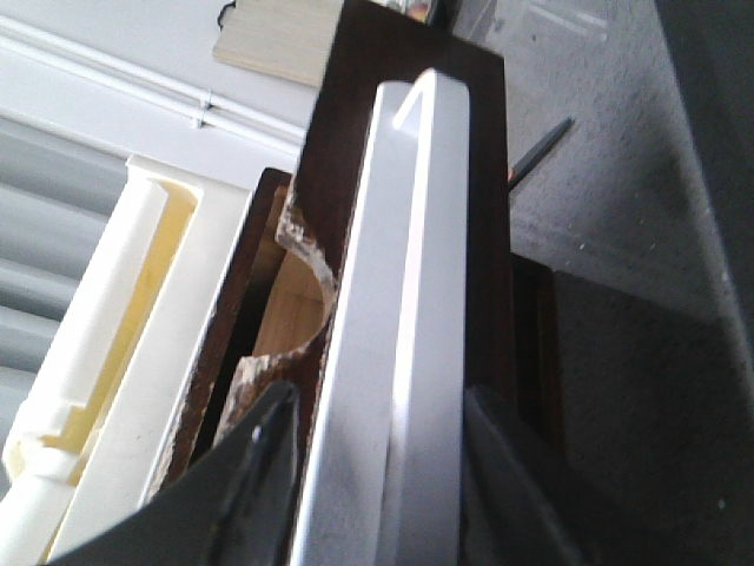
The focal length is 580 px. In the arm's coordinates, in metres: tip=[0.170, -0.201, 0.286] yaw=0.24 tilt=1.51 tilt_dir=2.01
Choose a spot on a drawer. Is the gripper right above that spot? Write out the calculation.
Drawer: pixel (395, 296)
Where the gripper would land: (375, 424)
Error right in the picture ≈ 0.020 m
Error up in the picture ≈ 0.018 m
Picture right, in the arm's axes = (cos(yaw), sin(yaw)) = (cos(0.24), sin(0.24)) = (0.971, 0.238)
Picture up, in the arm's axes = (-sin(yaw), cos(yaw)) = (-0.238, 0.971)
Move = error right × picture right + error up × picture up = 0.020 × (0.971, 0.238) + 0.018 × (-0.238, 0.971) = (0.015, 0.022) m
New position = tip + move = (0.170, -0.201) + (0.015, 0.022) = (0.185, -0.179) m
Length of the move = √(0.015² + 0.022²) = 0.027 m
Lined up (within 0.02 m)? 0.027 ≥ 0.02, so no
